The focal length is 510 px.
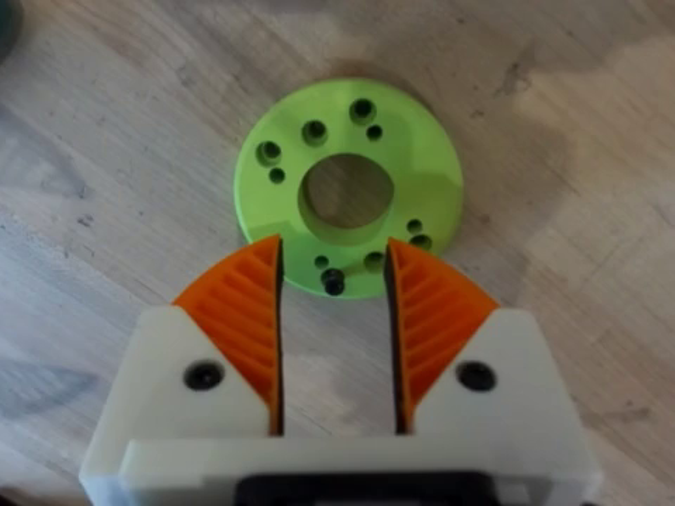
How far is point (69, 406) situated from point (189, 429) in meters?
0.202

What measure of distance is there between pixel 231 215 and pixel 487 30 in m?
0.127

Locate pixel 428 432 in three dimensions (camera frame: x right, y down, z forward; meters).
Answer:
(0.020, 0.041, 0.118)

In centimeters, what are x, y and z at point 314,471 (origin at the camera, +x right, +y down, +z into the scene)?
(-0.5, 4.4, 10.4)

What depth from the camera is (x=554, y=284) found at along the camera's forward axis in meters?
0.234

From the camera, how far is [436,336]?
15.9 centimetres

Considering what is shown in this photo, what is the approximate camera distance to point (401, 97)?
18.4 centimetres

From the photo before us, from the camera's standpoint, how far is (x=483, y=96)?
20.2 cm

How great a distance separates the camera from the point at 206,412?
0.403 ft

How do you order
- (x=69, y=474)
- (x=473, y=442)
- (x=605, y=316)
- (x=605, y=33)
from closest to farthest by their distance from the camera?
(x=473, y=442) < (x=605, y=33) < (x=605, y=316) < (x=69, y=474)

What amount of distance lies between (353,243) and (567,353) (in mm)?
122

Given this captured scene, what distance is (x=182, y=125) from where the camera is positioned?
0.210 m

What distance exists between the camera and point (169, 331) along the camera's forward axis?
151 mm

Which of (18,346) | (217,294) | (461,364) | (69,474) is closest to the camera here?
(461,364)

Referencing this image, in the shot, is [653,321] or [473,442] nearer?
[473,442]

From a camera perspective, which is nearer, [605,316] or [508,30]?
[508,30]

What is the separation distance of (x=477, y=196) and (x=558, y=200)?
0.112 ft

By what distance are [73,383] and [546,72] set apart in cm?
27.1

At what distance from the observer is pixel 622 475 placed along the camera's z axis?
280 mm

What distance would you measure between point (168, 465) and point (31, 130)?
17.2cm

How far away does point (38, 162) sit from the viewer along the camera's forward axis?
0.219 meters

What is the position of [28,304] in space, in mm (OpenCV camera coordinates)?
(-153, 25, 251)

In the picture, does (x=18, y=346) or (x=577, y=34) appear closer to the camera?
(x=577, y=34)
